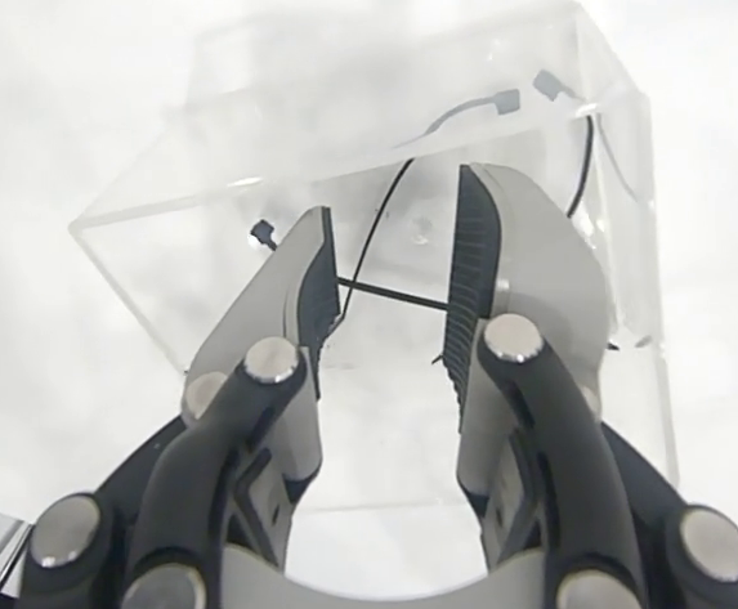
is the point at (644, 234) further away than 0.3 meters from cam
Nope.
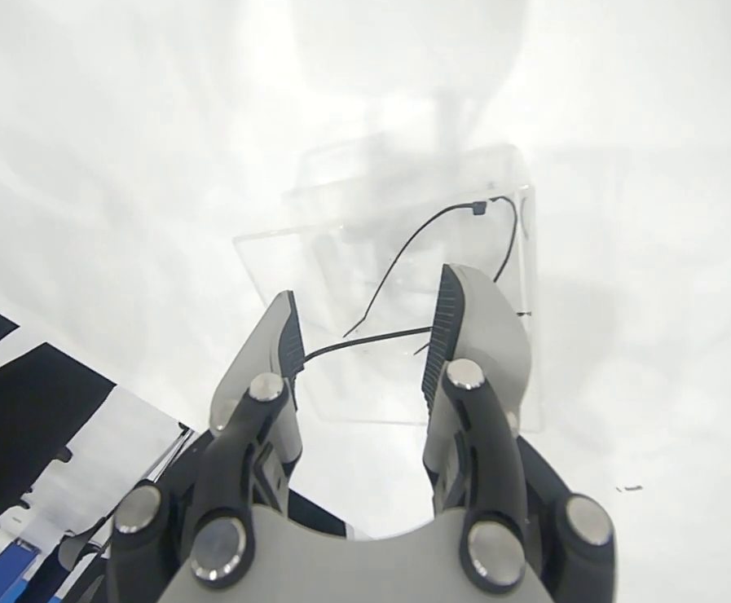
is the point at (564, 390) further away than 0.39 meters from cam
Nope.
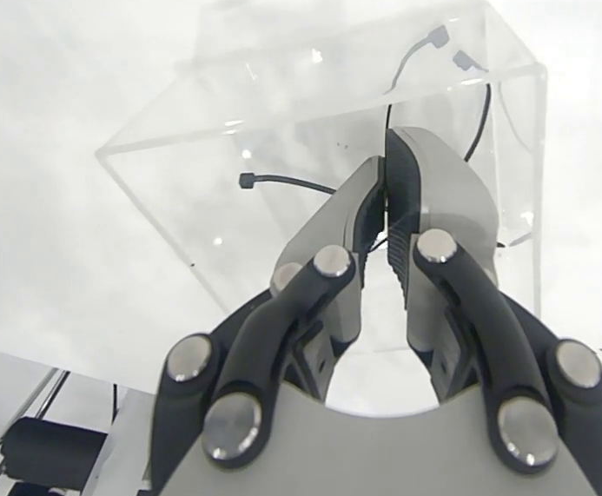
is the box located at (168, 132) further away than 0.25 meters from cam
Nope.
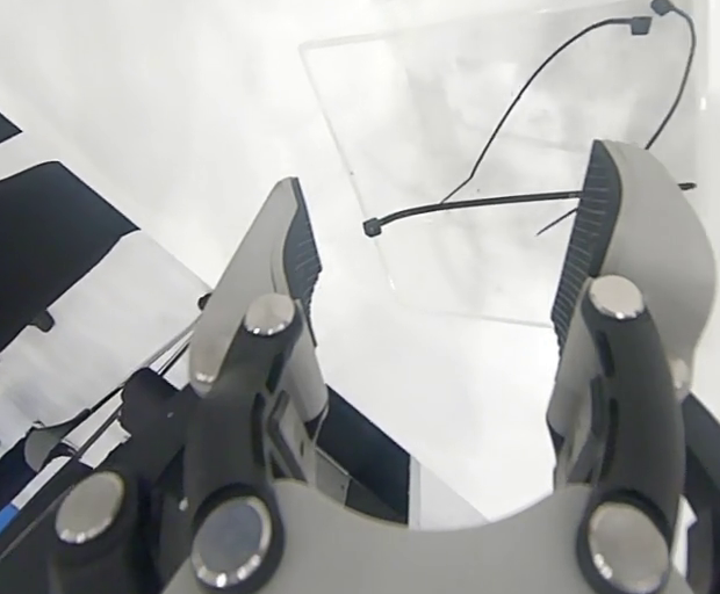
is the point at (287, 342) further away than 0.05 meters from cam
Yep.
